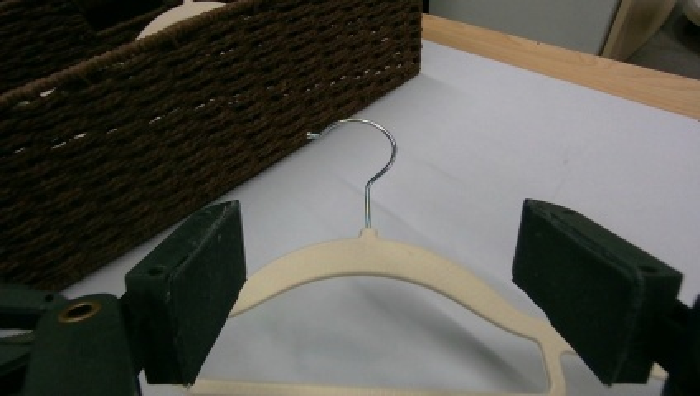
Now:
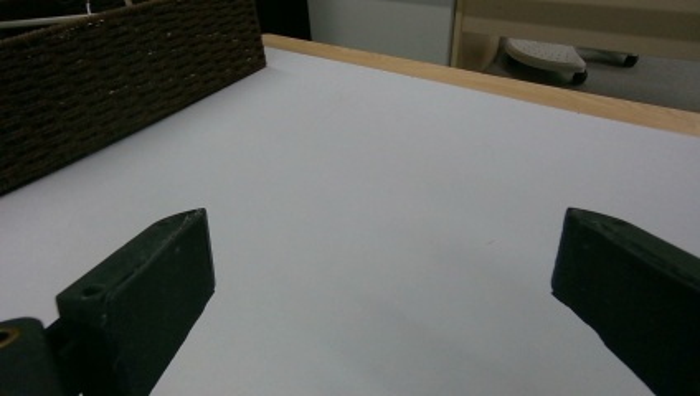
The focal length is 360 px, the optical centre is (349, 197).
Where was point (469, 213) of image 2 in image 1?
out of view
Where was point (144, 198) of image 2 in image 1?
[253, 355]
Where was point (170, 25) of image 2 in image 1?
[300, 25]
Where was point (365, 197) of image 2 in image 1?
out of view
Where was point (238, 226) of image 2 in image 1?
out of view
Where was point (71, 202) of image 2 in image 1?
hidden
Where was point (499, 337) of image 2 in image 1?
out of view
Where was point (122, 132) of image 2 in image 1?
[221, 191]
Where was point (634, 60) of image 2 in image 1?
out of view
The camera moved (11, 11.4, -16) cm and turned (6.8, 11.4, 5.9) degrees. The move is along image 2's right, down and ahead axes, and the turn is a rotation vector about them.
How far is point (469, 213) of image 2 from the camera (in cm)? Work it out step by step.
Match in image 1: out of view, so can't triangulate
Depth by eye ≈ 28.4 cm
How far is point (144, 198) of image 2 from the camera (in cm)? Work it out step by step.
Match in image 1: (253, 355)
Lens distortion: small
Corrected for the turn = (253, 355) rotated by (-6.8, -11.4, -5.9) degrees = (184, 439)
Disparity in y = 439 − 198 = 241 px
Pixels from centre = 439 − 197 = 242 px
Depth = (focal length × move down − pixels from centre × move ahead) ÷ disparity = (360 × 11.4 − 242 × (-16)) ÷ 241 = (4104 − (-3872)) ÷ 241 = 7976 ÷ 241 = 33.1 cm
